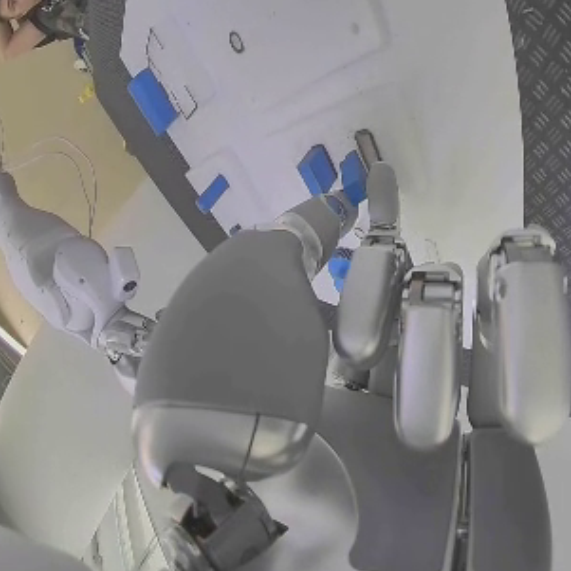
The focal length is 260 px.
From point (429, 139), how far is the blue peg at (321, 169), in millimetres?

65 millimetres

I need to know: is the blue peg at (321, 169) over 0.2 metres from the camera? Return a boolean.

false

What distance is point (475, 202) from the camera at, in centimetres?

10.6 centimetres

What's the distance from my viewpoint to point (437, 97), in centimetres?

8.4 centimetres

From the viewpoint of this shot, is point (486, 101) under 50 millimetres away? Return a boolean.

false

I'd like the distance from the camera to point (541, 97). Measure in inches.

2.2 inches

